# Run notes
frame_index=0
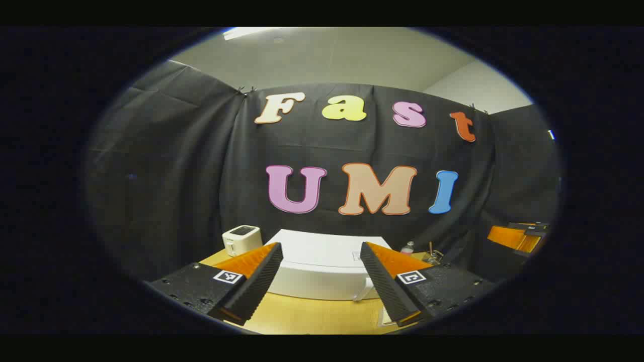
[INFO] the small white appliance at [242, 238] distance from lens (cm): 60.7
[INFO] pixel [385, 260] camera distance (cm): 10.1
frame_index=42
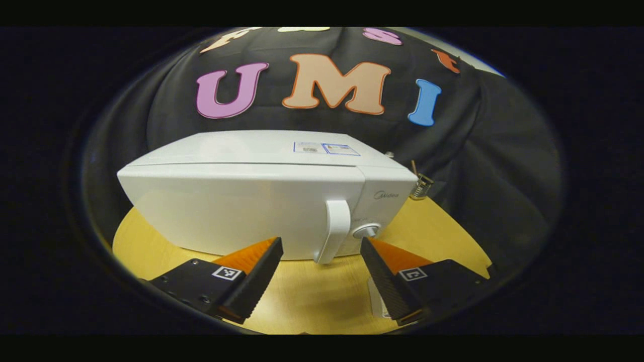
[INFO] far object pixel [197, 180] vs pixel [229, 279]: pixel [197, 180]
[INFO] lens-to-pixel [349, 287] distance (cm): 23.7
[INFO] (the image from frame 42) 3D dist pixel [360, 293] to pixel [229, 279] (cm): 26.9
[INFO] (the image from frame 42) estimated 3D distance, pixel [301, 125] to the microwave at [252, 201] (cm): 43.2
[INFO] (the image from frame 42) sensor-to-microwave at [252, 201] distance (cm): 15.8
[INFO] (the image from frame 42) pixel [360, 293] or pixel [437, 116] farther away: pixel [437, 116]
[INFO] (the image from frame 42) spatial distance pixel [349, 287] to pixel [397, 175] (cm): 24.3
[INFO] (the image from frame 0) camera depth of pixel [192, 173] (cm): 61.1
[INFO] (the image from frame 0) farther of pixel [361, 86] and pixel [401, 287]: pixel [361, 86]
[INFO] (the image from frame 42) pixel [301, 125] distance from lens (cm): 51.5
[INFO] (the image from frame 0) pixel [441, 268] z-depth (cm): 6.4
